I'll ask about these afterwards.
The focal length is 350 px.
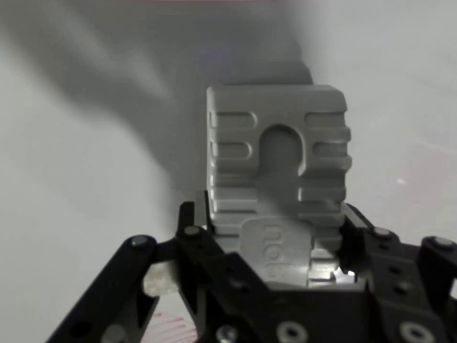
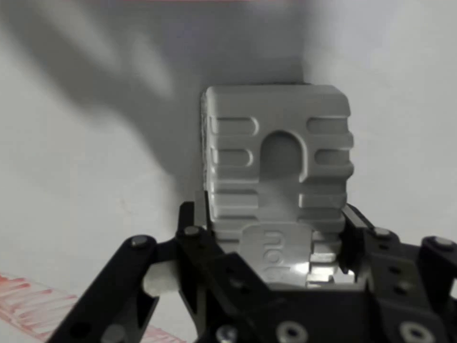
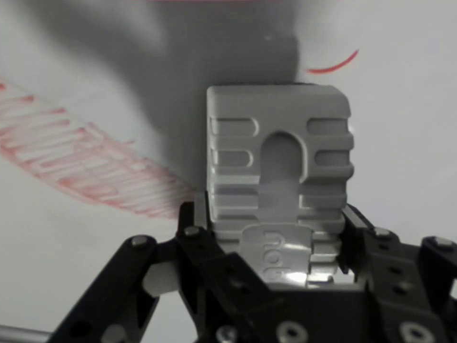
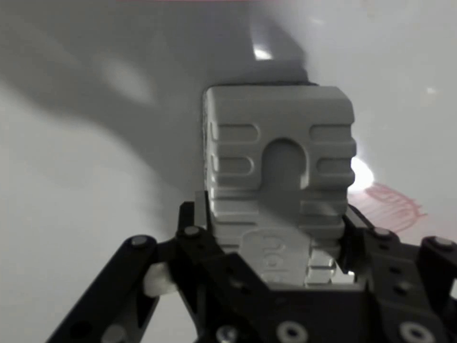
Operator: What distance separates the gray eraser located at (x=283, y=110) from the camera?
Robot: about 0.133 meters
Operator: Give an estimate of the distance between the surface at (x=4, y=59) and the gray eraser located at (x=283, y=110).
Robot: about 0.127 meters
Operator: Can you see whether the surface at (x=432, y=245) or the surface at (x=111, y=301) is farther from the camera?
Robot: the surface at (x=432, y=245)
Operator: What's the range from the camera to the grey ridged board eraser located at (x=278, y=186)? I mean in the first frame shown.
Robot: about 0.139 meters
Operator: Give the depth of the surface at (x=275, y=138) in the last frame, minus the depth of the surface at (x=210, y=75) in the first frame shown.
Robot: -0.039 meters
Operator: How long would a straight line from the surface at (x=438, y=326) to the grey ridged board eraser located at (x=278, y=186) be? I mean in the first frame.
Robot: about 0.070 meters
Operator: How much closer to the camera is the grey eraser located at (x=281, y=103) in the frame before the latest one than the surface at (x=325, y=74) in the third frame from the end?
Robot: 0.039 meters
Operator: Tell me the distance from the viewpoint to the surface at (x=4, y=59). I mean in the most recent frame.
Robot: about 0.152 meters
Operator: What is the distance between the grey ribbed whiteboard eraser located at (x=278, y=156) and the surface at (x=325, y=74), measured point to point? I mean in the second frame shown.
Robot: about 0.059 meters
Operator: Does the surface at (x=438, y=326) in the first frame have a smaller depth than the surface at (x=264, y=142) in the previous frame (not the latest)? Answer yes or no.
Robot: yes
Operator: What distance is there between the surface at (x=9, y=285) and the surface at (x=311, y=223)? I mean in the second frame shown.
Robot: about 0.196 meters
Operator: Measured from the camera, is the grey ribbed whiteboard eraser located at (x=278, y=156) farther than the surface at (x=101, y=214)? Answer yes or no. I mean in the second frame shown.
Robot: no
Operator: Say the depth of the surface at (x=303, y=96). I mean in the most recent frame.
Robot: about 0.136 meters
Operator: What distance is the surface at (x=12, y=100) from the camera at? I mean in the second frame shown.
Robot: about 0.157 meters
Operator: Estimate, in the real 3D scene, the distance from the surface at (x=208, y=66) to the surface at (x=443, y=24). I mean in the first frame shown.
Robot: about 0.113 meters
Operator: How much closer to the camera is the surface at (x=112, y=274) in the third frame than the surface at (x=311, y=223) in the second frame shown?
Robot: 0.044 meters
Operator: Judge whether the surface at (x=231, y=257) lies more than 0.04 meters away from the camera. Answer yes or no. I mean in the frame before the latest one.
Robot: yes
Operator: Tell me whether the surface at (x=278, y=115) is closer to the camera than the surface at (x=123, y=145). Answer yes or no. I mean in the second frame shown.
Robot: yes
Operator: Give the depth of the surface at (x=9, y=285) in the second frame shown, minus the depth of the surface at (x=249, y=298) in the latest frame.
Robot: 0.127 meters
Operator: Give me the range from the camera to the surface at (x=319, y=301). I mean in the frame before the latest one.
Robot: about 0.097 meters
